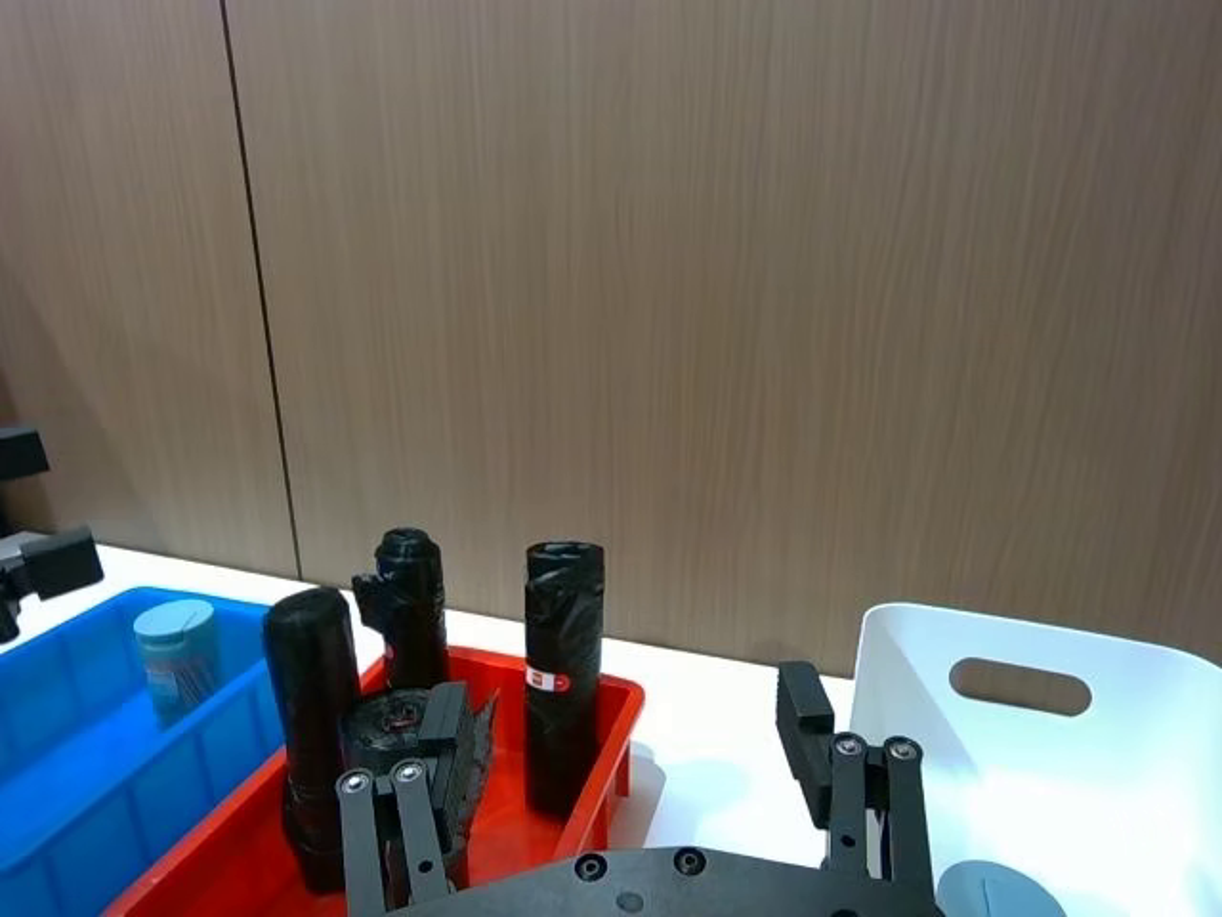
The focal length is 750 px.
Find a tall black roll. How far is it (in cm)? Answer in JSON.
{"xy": [562, 568], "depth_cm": 41.8}
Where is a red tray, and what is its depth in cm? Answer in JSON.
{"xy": [231, 868], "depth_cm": 36.4}
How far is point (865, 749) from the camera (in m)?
0.142
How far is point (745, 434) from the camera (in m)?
0.563
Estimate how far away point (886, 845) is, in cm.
12.4
